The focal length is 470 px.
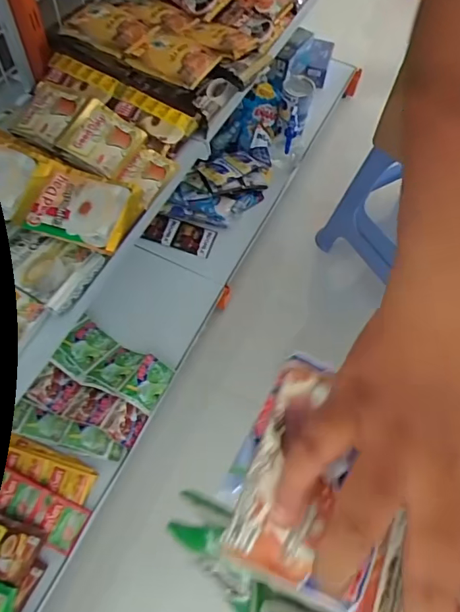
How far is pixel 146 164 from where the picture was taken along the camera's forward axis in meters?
0.641

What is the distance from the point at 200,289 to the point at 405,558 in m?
0.891

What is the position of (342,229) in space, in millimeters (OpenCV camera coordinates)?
(269, -184, 1130)

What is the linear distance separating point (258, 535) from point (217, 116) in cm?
63.2

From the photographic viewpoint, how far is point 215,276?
1057 mm

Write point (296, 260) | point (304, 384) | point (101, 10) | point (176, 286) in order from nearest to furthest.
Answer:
1. point (304, 384)
2. point (101, 10)
3. point (176, 286)
4. point (296, 260)

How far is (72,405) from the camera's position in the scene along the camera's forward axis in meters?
0.869

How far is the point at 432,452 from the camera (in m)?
0.176

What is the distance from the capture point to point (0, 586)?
677mm

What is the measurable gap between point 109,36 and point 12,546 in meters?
0.792

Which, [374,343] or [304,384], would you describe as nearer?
[374,343]

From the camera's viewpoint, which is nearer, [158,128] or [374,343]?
[374,343]

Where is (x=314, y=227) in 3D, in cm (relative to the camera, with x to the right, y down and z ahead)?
(27.7, -26.0, 155.5)

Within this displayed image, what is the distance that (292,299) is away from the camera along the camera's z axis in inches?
67.13

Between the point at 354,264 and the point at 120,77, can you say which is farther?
the point at 354,264

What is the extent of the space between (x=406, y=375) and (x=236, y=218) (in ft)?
3.154

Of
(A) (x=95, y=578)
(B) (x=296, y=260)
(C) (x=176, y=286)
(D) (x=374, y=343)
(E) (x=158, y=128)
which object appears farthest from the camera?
(B) (x=296, y=260)

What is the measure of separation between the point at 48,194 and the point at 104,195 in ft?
0.229

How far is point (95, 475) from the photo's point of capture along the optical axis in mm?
815

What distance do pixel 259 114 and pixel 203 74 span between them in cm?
54.8

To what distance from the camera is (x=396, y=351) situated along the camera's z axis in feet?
0.631

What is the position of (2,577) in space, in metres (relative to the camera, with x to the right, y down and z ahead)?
(-0.339, 0.406, 0.704)

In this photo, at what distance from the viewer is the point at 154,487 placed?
98.4cm
